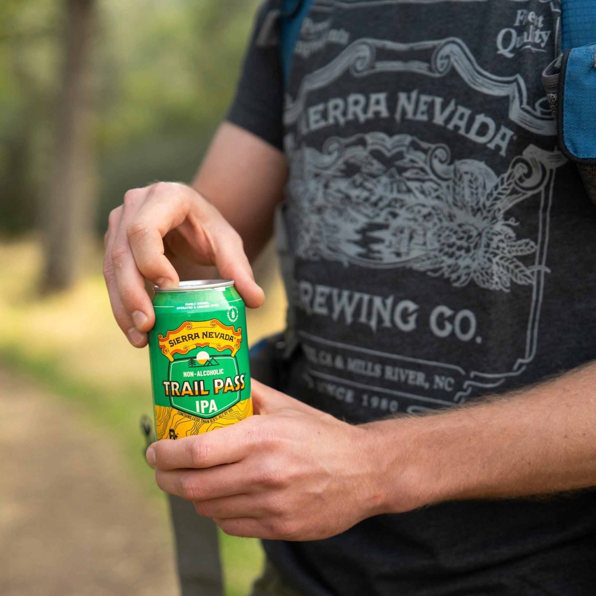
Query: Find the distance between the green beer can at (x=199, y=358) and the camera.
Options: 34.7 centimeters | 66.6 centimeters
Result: 66.6 centimeters
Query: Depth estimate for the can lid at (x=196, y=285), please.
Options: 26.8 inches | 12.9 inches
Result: 26.8 inches
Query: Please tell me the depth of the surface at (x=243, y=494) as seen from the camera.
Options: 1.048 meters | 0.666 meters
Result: 0.666 meters
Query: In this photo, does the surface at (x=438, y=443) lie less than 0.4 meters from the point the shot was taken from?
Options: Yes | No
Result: No
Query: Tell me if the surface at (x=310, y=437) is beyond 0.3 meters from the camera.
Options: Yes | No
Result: Yes
